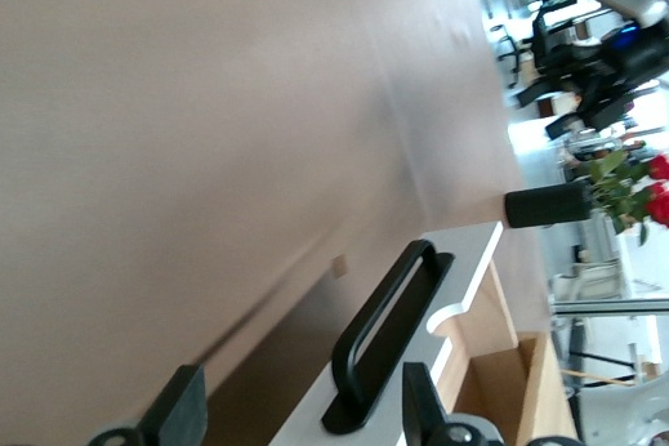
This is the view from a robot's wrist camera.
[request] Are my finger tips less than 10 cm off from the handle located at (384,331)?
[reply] no
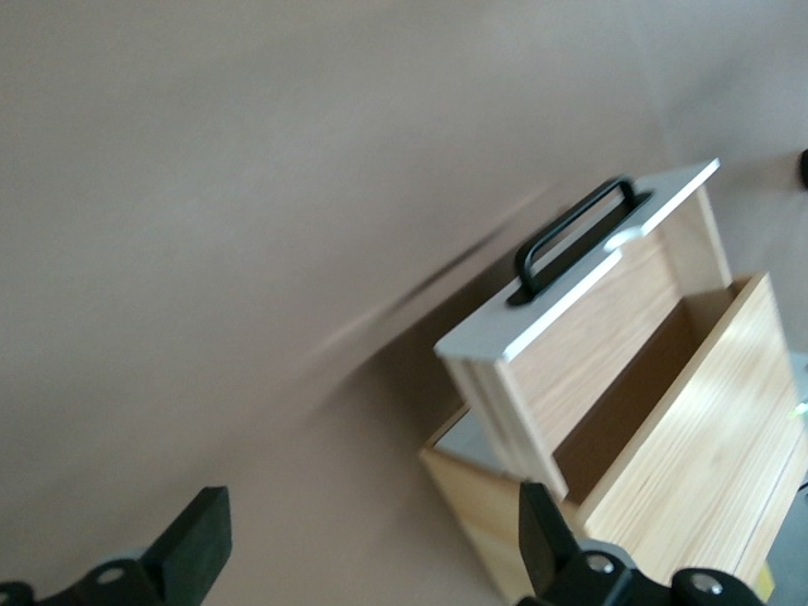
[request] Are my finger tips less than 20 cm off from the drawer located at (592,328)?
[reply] no
